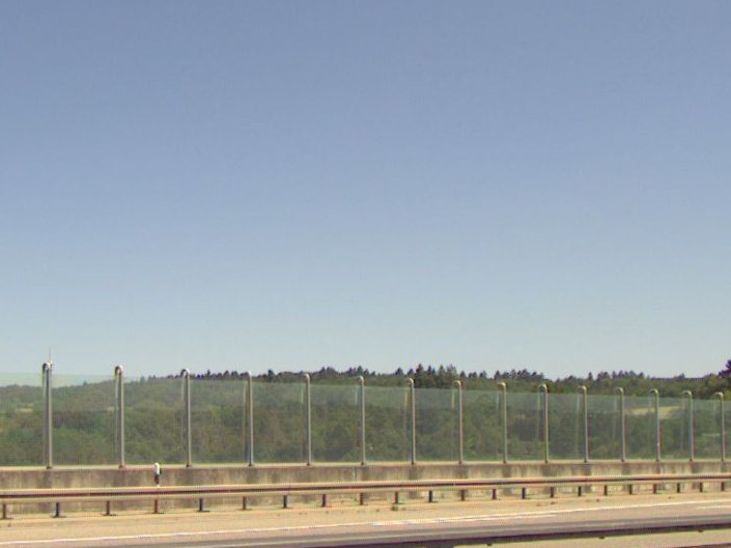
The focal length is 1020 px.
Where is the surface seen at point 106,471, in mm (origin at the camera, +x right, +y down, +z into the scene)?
(-6458, 4693, 24694)

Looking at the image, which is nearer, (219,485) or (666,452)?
(219,485)

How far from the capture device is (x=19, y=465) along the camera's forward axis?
23.1 meters

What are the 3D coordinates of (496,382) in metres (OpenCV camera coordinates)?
(4.14, 3.44, 34.47)

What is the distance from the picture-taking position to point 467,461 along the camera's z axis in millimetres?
33109

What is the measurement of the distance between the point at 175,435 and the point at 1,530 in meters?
8.95

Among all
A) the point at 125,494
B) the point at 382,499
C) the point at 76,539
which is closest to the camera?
the point at 76,539

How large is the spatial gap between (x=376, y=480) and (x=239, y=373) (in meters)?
4.90

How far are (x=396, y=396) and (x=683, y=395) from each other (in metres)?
14.1

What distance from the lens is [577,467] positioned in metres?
34.5

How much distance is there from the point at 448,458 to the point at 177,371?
32.7ft

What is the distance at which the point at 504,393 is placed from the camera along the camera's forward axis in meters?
34.5

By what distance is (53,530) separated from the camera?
17551 mm

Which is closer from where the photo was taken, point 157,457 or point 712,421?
point 157,457

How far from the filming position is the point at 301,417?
2902 cm

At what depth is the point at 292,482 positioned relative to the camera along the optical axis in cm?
2705

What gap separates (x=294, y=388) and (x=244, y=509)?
4.95 meters

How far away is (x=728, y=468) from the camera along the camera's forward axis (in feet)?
131

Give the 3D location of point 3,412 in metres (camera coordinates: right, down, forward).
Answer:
(-20.27, 7.27, 54.84)

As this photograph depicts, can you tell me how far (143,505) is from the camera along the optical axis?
24182 millimetres

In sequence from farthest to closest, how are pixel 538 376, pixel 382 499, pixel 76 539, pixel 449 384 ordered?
pixel 538 376
pixel 449 384
pixel 382 499
pixel 76 539

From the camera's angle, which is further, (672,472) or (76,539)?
(672,472)

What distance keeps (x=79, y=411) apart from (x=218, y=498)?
34.3m
